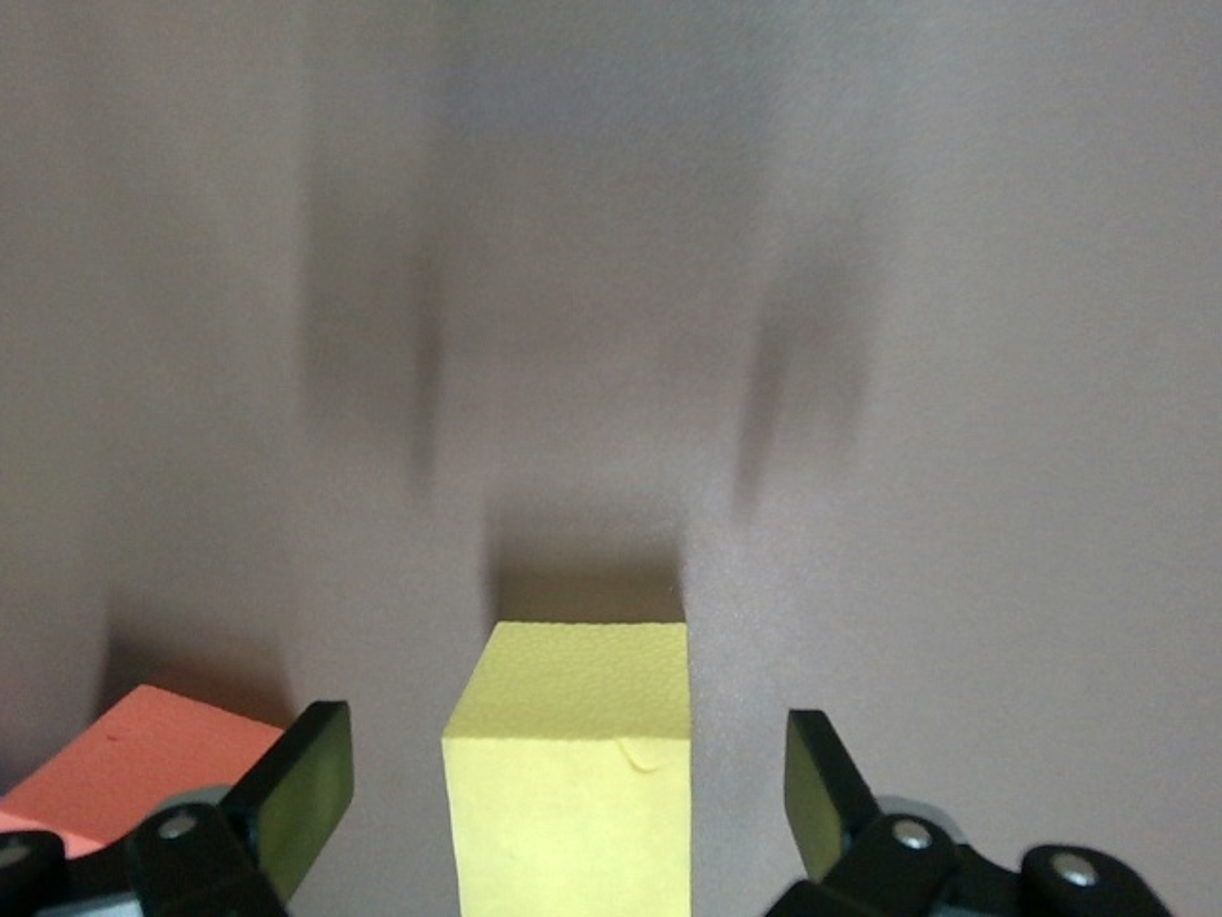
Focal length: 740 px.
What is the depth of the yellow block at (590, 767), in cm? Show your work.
True size ~ 5.8 cm
Edges: (445, 767), (690, 767)
Apparent size = 690 - 445 = 245 px
Distance from the camera = focal length * true size / apparent size = 740 * 5.8 / 245 = 17.5 cm
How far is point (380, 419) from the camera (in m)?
0.218
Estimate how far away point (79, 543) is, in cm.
23.7
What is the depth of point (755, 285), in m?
0.200
